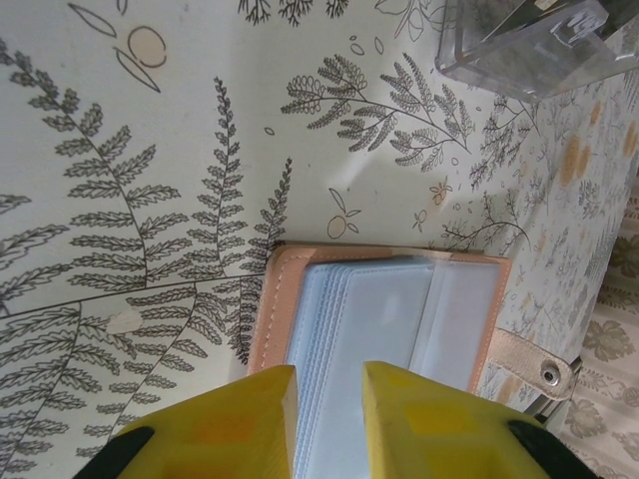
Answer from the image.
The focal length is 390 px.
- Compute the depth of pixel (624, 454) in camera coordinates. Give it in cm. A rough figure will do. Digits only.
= 61
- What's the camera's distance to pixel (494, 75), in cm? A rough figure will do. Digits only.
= 16
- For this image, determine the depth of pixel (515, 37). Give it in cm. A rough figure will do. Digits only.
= 14
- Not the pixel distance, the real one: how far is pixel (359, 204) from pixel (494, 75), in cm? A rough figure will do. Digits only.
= 9
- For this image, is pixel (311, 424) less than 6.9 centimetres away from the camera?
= no
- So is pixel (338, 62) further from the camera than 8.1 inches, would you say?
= no
